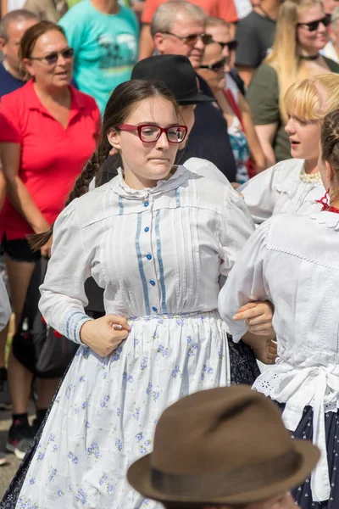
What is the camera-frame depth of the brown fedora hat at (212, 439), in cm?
348.8
